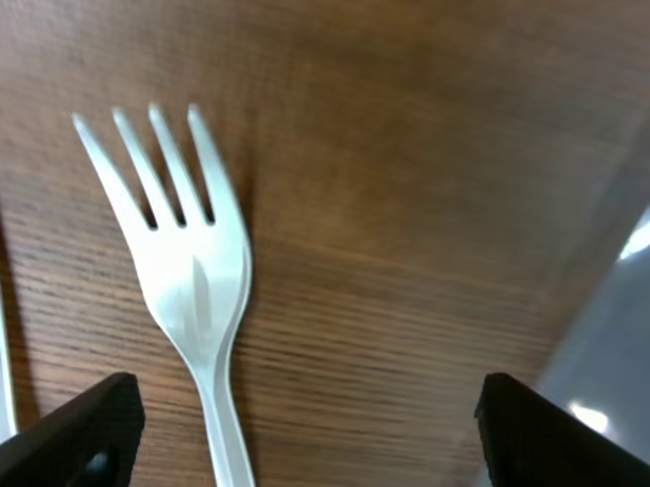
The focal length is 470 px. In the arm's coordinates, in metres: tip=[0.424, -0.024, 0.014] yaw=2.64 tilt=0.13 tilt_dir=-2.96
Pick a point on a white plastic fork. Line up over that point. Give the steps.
White plastic fork: at (192, 257)
Where the gripper would land: (301, 322)
Gap right in the picture ≈ -0.026 m
Gap up in the picture ≈ 0.021 m
Picture right, in the arm's axes = (cos(yaw), sin(yaw)) = (cos(2.64), sin(2.64)) = (-0.877, 0.481)
Picture up, in the arm's axes = (-sin(yaw), cos(yaw)) = (-0.481, -0.877)
Move = gap right × picture right + gap up × picture up = -0.026 × (-0.877, 0.481) + 0.021 × (-0.481, -0.877) = (0.013, -0.031) m
Target = tip + move = (0.424, -0.024) + (0.013, -0.031) = (0.437, -0.055) m
Distance to move = √(0.013² + (-0.031)²) = 0.034 m
Lined up to begin with (within 0.02 m)? 0.034 ≥ 0.02, so no
